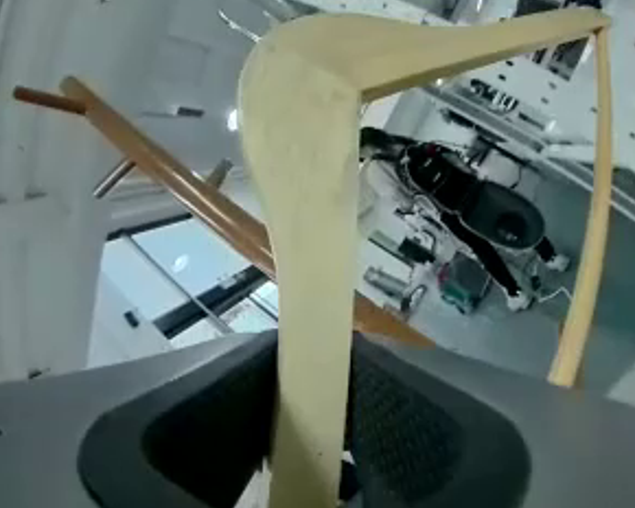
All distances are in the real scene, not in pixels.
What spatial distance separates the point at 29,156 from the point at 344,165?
1.929 meters

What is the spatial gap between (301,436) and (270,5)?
3.395ft

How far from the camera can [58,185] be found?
1518 millimetres

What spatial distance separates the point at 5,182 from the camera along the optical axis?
4.190 ft

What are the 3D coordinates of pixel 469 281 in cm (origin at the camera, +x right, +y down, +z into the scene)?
(137.8, 28.8, 293.8)

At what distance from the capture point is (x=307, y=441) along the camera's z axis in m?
0.100

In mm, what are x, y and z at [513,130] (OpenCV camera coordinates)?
(562, -325, 812)

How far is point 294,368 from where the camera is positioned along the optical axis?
0.099m

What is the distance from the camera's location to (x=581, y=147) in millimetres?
530

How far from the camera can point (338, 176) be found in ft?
0.316

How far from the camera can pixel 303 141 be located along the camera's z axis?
0.096 meters

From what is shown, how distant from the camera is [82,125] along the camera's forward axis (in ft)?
4.626

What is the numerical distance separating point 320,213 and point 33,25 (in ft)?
5.609

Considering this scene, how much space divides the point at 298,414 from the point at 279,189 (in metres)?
0.068

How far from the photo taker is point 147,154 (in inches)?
12.11

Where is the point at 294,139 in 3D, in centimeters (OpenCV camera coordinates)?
(-0.7, -3.5, 9.6)
